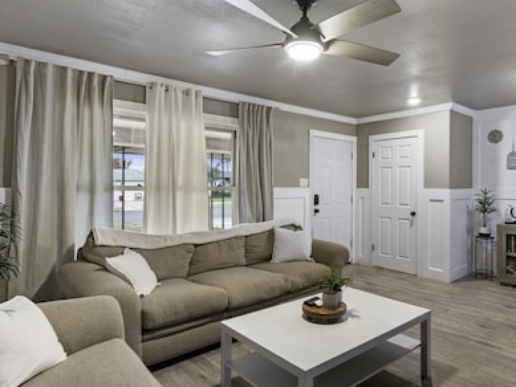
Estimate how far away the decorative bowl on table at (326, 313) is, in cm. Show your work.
Edges: (302, 312), (346, 312)
True size ~ 27.8 cm
Size in the image = 346 - 302 = 44 px
Focal length ~ 350 px
Depth = focal length * true size / size in the image = 350 * 27.8 / 44 = 221.1 cm
